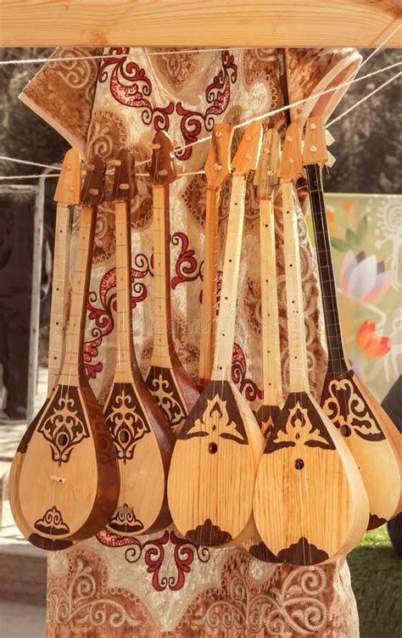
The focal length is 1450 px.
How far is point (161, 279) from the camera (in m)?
3.005
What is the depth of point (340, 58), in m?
3.053
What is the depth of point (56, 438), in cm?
296.4
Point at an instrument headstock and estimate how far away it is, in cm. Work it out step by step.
Pixel: (268, 164)
Edge pixels: (263, 198), (273, 128)
Size in pixels = sqrt((273 - 263)**2 + (198 - 128)**2) = 71 px
Physical size ~ 14.5 cm
Depth = focal length * physical size / size in pixels = 1450 * 14.5 / 71 = 296.1 cm
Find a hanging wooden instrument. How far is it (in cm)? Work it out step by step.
Pixel: (304, 436)
Edge pixels: (287, 131), (311, 562)
Size in pixels = sqrt((311 - 287)**2 + (562 - 131)**2) = 432 px
Physical size ~ 83.9 cm
Depth = focal length * physical size / size in pixels = 1450 * 83.9 / 432 = 281.6 cm
